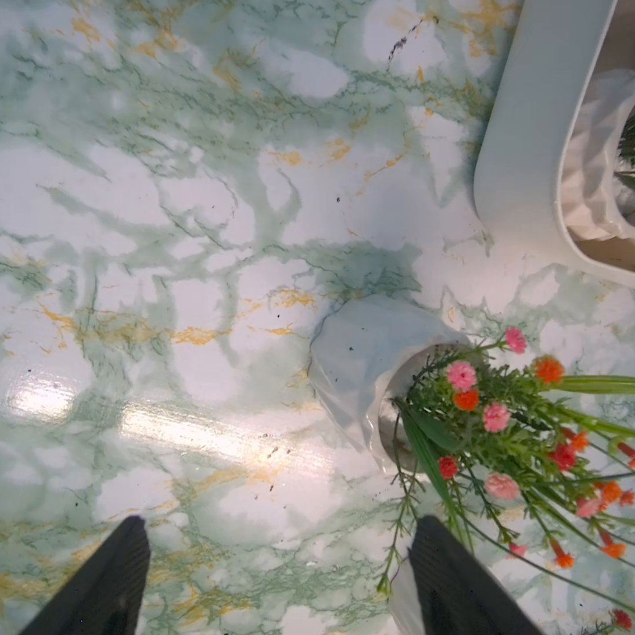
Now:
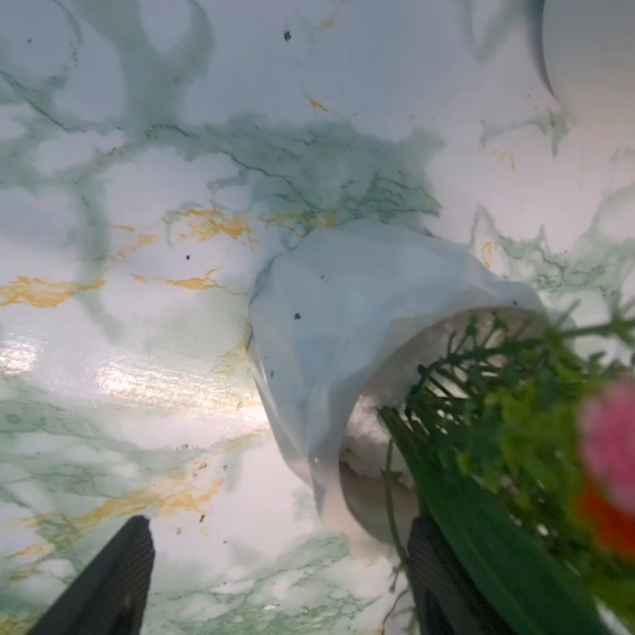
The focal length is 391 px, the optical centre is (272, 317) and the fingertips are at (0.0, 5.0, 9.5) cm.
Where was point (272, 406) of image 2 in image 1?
[334, 400]
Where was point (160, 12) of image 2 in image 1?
[276, 191]
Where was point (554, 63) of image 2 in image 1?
[481, 209]
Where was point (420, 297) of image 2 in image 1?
[415, 339]
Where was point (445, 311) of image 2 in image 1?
[425, 346]
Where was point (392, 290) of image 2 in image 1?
[399, 335]
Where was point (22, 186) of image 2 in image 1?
[198, 277]
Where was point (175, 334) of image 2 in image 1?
[266, 361]
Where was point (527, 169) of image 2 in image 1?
[472, 265]
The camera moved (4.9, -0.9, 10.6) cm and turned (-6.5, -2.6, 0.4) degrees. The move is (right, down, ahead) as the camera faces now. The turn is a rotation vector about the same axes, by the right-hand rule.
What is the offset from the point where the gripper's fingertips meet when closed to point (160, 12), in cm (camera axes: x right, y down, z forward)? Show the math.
Same point in image 1: (276, 191)
Lens distortion: small
With the camera's turn undone = (276, 191) rotated by (6.5, 2.6, -0.4) degrees = (293, 140)
Shift in x = 293 − 160 = 133 px
Pixels from centre = 293 − 272 = 21 px
Depth = (focal length × move right − pixels from centre × move ahead) / shift = (391 × 4.9 − 21 × 10.6) / 133 = (1915.9 − 222.6) / 133 = 1693.3 / 133 = 12.7 cm
Right of the camera ≈ -3.7 cm
Down from the camera ≈ -9.3 cm
Offset = (right, down, depth) − fingertips = (-3.7, -9.3, 12.7) − (0.0, 5.0, 9.5) = (-3.7, -14.3, 3.2) cm
Would the fingertips close on that exact spot? no
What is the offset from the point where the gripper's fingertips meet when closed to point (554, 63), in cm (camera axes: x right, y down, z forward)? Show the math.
Same point in image 1: (481, 209)
Lens distortion: small
With the camera's turn undone = (481, 209) rotated by (6.5, 2.6, -0.4) degrees = (512, 154)
Shift in y = 154 − 63 = 91 px
Pixels from centre = 154 − 317 = -163 px
Depth = (focal length × move down − pixels from centre × move ahead) / shift = (391 × (-0.9) − (-163) × 10.6) / 91 = (-351.9 − (-1727.8)) / 91 = 1375.9 / 91 = 15.1 cm
Right of the camera ≈ 10.9 cm
Down from the camera ≈ -9.2 cm
Offset = (right, down, depth) − fingertips = (10.9, -9.2, 15.1) − (0.0, 5.0, 9.5) = (10.9, -14.2, 5.6) cm
Would the fingertips close on that exact spot? no
